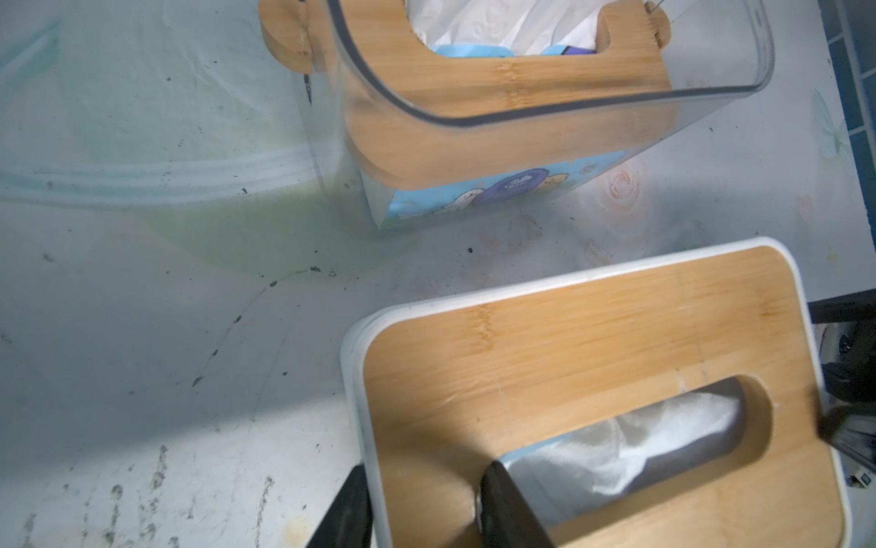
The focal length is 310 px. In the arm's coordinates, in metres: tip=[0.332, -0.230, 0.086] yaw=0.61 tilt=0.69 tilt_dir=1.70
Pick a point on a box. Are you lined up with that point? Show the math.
Box: pixel (568, 341)
Spot straight below the gripper: (428, 467)
Offset right in the picture ~ 0.041 m
Offset up in the picture ~ 0.036 m
Picture right, in the arm's axes = (cos(yaw), sin(yaw)) = (cos(0.61), sin(0.61)) = (0.820, 0.573)
Picture up, in the arm's axes = (-sin(yaw), cos(yaw)) = (-0.573, 0.820)
Move = offset right * picture right + offset up * picture up = 0.041 * (0.820, 0.573) + 0.036 * (-0.573, 0.820) = (0.013, 0.053) m
New position = tip + move = (0.332, -0.230) + (0.013, 0.053) = (0.345, -0.177) m
Distance to move = sqrt(0.013**2 + 0.053**2) = 0.055 m
Lined up (within 0.02 m)? 0.055 >= 0.02, so no
